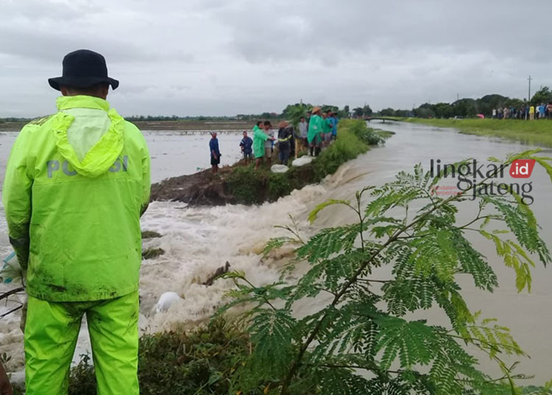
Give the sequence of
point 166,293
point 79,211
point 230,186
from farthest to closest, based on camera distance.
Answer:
point 230,186
point 166,293
point 79,211

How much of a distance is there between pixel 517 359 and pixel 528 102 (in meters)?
54.1

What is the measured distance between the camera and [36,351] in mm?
2309

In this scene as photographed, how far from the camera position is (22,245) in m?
2.42

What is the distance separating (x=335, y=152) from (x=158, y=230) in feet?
23.4

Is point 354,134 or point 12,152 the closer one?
point 12,152

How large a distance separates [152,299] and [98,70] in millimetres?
5339

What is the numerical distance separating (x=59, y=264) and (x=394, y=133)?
37607 millimetres

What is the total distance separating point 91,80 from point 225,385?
88.7 inches

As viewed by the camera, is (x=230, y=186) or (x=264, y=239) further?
(x=230, y=186)

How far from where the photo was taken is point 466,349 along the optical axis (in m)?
3.89

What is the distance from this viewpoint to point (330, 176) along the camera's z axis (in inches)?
623

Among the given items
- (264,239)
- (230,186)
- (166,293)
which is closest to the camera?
(166,293)

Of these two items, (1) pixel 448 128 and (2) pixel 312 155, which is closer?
(2) pixel 312 155

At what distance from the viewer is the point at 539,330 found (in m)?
4.34

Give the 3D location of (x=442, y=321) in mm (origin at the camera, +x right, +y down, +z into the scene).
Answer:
(1560, 1160, 4422)

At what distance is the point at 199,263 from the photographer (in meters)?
8.95

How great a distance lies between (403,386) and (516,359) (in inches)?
90.9

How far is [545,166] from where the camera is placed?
177 cm

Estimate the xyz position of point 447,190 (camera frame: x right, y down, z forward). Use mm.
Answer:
(3568, -145, 9812)

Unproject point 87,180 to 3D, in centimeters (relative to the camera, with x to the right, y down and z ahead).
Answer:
(-91, -8, 228)

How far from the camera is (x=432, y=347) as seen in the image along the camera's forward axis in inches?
64.5

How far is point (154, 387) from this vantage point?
11.1 feet
